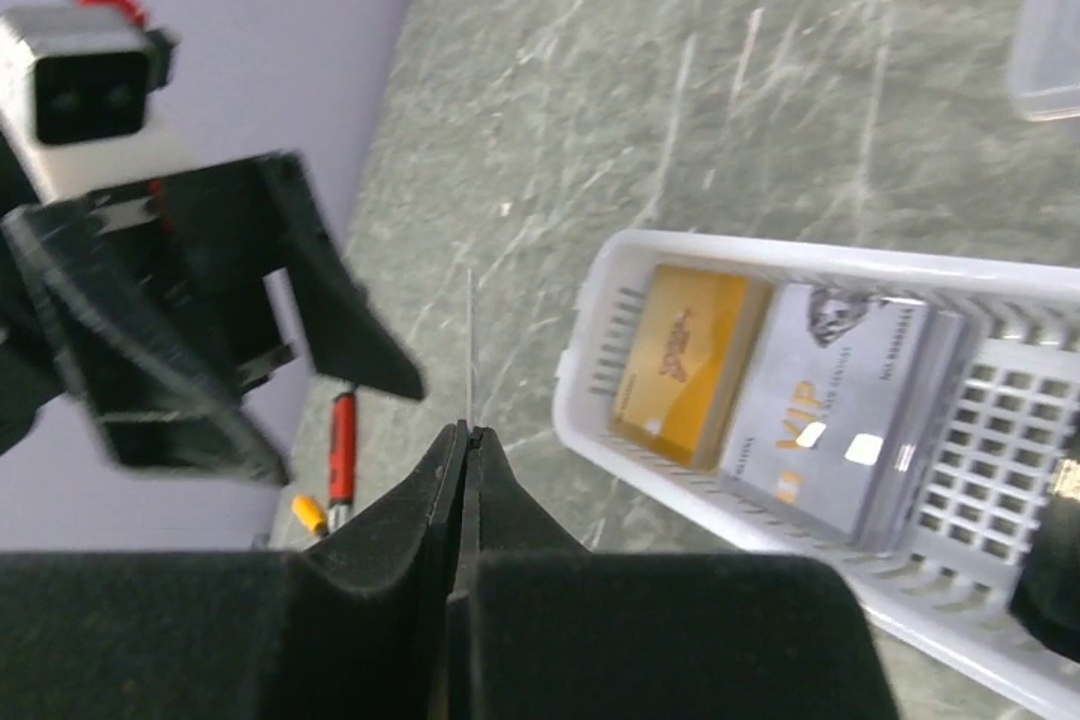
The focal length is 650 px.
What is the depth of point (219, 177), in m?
0.266
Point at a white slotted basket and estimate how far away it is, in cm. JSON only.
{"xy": [935, 588], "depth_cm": 20.0}
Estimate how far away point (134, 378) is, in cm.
23.7
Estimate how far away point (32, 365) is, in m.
0.296
